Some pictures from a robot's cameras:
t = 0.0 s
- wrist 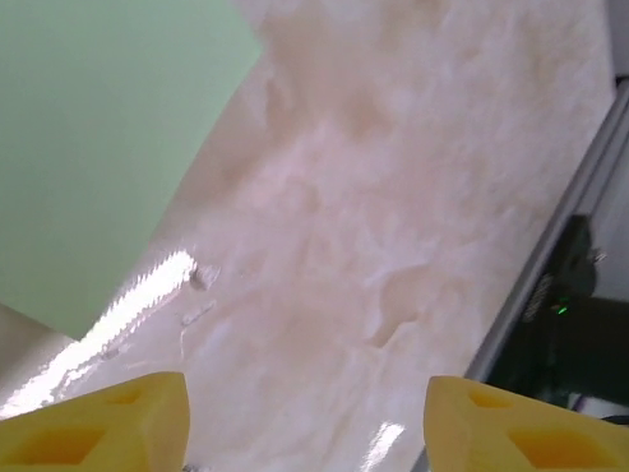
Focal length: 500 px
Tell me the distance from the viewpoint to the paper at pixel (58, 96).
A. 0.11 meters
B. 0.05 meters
A. 0.11 meters

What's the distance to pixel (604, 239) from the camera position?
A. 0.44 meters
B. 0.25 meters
A. 0.44 meters

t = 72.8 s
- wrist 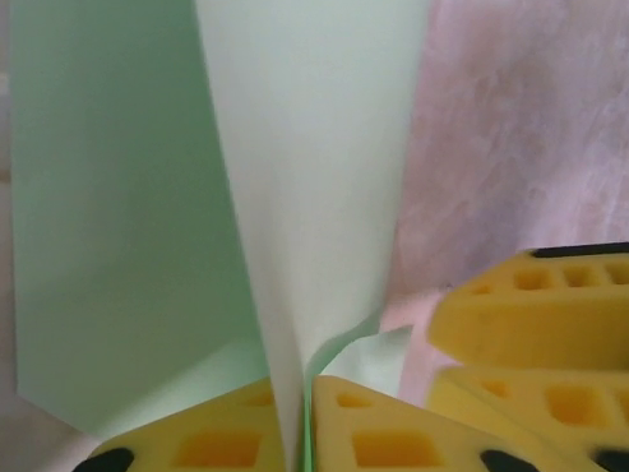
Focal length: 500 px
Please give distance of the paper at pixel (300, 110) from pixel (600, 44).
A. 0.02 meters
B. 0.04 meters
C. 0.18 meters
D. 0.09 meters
C. 0.18 meters

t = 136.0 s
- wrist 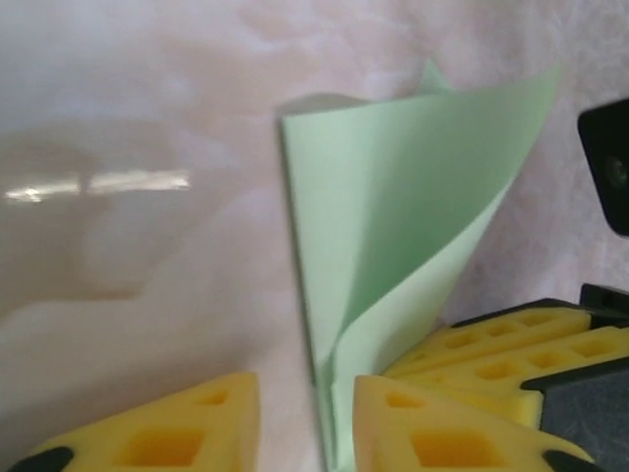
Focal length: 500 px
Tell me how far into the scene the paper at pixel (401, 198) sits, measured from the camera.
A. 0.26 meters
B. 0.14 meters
B. 0.14 meters

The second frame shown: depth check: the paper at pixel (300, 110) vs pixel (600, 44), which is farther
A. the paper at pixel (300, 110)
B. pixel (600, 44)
B. pixel (600, 44)

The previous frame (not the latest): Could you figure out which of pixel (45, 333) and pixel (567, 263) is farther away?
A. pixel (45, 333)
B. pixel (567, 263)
B. pixel (567, 263)

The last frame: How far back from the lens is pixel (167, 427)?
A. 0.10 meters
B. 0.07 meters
B. 0.07 meters

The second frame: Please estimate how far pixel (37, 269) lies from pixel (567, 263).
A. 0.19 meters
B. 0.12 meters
B. 0.12 meters

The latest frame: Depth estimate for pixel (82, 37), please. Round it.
0.07 meters

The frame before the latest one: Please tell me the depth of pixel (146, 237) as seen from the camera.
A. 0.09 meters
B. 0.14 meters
A. 0.09 meters

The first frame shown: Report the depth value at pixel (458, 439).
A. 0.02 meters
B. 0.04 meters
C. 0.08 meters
C. 0.08 meters

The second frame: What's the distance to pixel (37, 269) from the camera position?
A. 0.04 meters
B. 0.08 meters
B. 0.08 meters

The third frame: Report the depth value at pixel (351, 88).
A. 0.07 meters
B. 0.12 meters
B. 0.12 meters

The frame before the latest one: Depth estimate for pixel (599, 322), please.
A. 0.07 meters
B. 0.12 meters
B. 0.12 meters

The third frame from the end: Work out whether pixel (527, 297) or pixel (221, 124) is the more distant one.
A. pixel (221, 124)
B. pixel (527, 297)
B. pixel (527, 297)

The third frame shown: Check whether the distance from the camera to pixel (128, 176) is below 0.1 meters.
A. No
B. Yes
B. Yes

